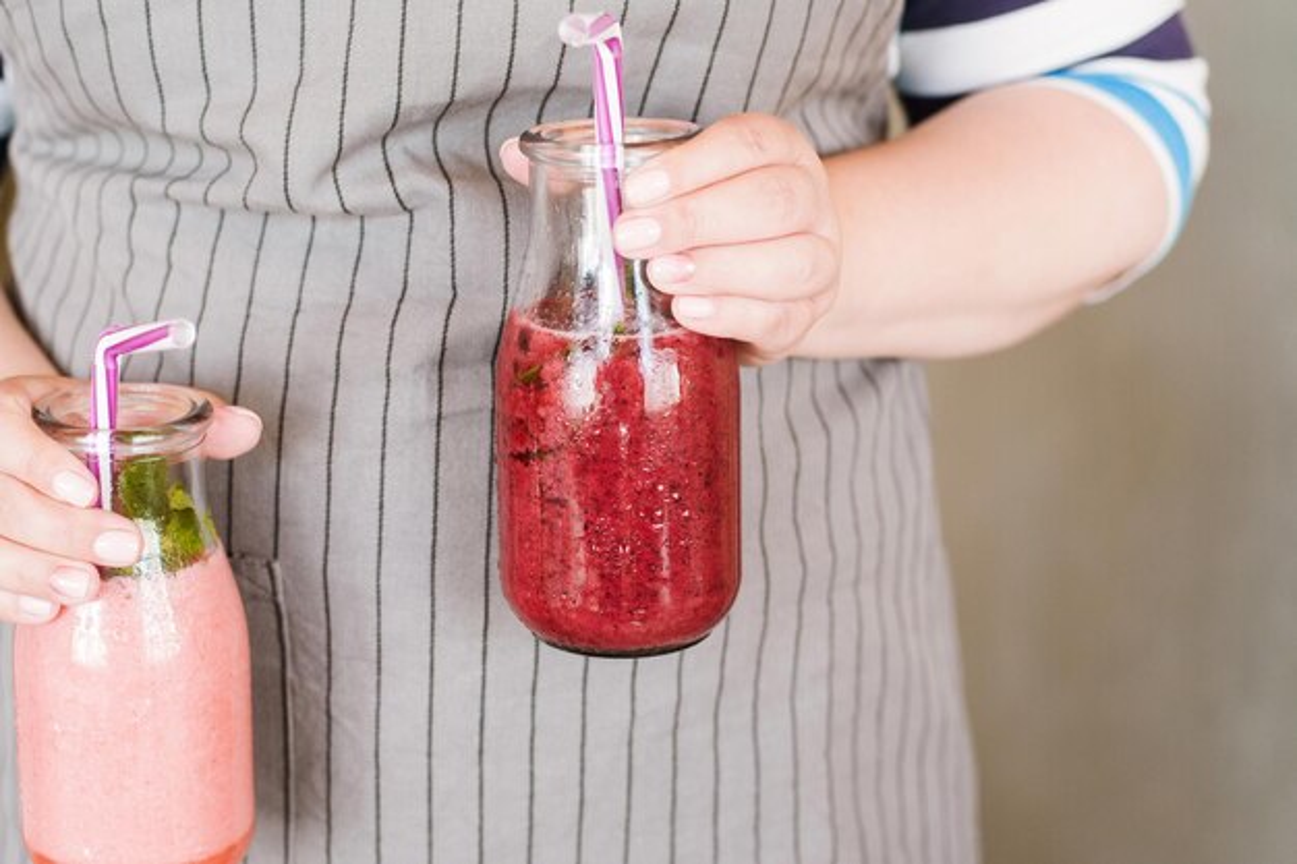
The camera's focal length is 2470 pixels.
Determine the physical width of the clear glass jar at (612, 427). Report lengths in meters.
0.069 m
What's the bent drinking straw at (606, 141)'s width (meters)?
0.007 m
longest dimension the clear glass jar at (612, 427)
Report lengths in meters.
0.153 m
